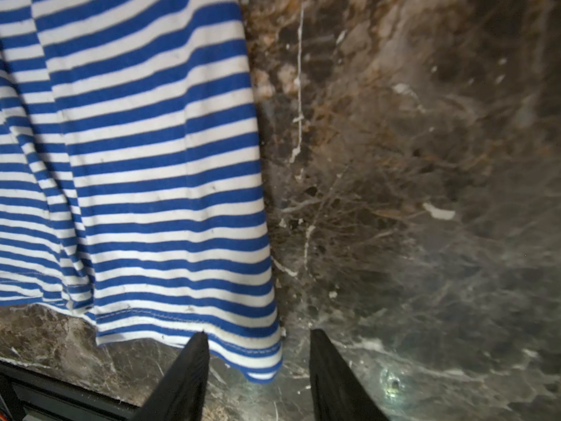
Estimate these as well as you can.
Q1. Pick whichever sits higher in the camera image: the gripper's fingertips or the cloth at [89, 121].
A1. the cloth at [89, 121]

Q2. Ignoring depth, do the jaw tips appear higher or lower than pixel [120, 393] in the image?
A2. higher

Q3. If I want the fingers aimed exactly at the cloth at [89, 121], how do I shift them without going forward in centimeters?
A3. 7.9 centimeters left and 7.3 centimeters up

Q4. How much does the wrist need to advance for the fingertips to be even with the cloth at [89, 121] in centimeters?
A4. 5.1 centimeters

